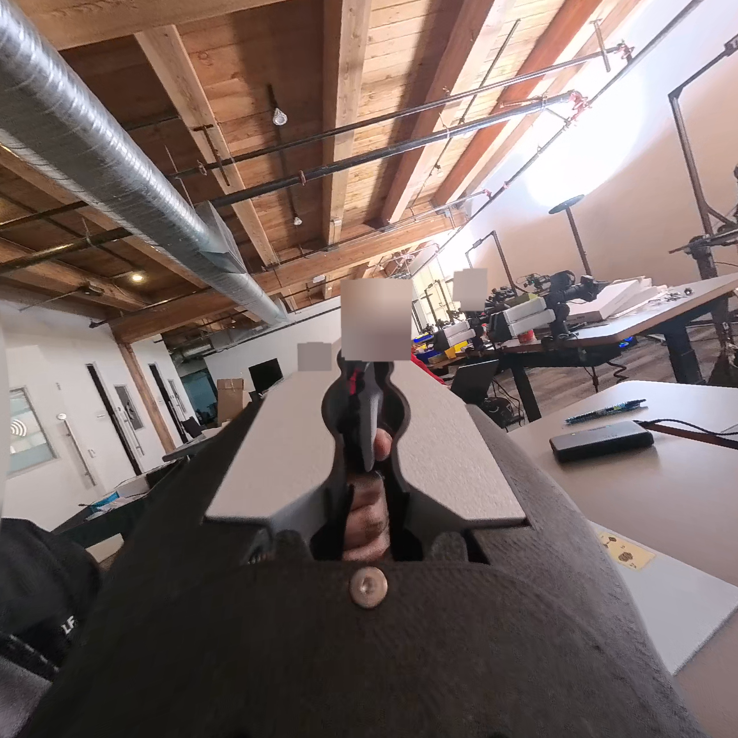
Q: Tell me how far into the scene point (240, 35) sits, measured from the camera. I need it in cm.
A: 221.9 centimetres
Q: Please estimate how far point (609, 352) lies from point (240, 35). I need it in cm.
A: 308.3 centimetres
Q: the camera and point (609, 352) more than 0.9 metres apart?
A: yes
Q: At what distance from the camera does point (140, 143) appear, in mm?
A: 2691 millimetres
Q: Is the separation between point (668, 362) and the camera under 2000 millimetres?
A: no
